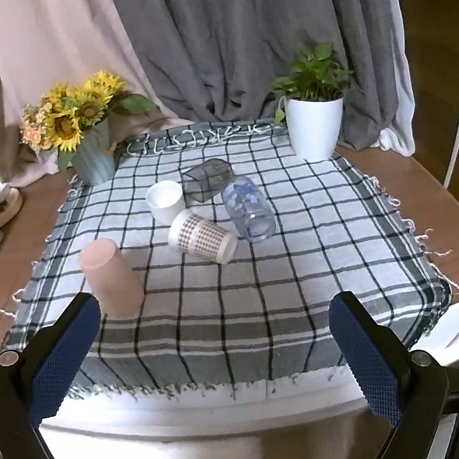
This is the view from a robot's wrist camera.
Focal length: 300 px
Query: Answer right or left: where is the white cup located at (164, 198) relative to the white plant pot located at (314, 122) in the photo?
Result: left
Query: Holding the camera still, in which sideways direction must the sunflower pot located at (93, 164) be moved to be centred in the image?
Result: right
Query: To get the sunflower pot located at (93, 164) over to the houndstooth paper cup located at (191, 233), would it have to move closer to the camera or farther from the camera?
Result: closer
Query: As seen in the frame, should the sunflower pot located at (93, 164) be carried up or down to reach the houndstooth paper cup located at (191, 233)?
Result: down
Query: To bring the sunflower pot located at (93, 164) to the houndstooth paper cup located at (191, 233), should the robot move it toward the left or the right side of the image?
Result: right
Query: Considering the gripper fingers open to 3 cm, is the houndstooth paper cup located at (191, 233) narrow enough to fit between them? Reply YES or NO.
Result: NO.
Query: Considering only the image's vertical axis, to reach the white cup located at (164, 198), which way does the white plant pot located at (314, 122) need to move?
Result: down
